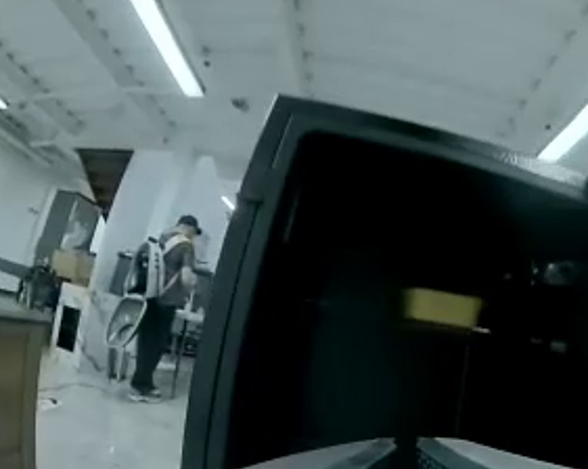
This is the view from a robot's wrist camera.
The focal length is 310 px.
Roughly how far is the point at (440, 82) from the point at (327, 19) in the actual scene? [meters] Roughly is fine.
1.0
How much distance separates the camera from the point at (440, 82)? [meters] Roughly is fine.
2.3
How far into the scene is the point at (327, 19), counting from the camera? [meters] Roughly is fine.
2.2
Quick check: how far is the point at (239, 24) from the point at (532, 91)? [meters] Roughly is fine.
2.4
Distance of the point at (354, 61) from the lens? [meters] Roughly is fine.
2.5
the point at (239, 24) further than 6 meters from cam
nope
